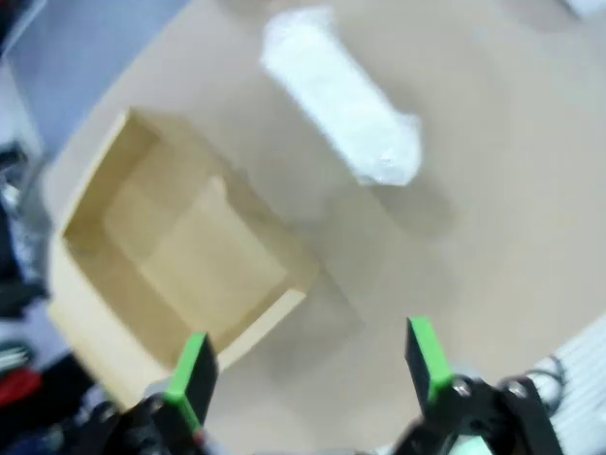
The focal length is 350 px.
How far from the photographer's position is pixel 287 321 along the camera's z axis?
389 mm

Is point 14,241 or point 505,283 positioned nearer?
point 505,283

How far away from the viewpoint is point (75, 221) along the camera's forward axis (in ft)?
1.126

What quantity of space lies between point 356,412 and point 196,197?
32.3 centimetres

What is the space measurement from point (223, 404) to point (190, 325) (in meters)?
0.124

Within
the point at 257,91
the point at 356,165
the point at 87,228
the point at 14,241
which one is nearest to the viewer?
the point at 356,165

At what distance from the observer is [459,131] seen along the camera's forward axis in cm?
31.8

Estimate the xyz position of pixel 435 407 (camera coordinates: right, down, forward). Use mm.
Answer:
(38, 51, 86)

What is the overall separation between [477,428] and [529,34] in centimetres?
38.5

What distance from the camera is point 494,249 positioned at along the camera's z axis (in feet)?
1.078

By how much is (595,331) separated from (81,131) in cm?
85.9

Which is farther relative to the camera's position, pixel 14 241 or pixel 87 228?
pixel 14 241

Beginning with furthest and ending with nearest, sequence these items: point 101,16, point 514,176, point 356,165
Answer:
point 101,16 > point 514,176 > point 356,165

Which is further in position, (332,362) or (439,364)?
(332,362)

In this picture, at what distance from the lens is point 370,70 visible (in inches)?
12.87

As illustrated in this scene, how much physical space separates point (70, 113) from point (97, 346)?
160.6 centimetres

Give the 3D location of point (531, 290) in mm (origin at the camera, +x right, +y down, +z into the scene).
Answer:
(250, 68, 325)

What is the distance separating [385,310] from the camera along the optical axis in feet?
1.193

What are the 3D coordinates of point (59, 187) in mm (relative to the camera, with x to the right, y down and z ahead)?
(-362, -61, 436)

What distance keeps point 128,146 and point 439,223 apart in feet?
1.088

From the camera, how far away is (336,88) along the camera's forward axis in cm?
26.1

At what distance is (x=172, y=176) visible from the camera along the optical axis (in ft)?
1.272

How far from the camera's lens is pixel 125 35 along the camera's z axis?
1.358m
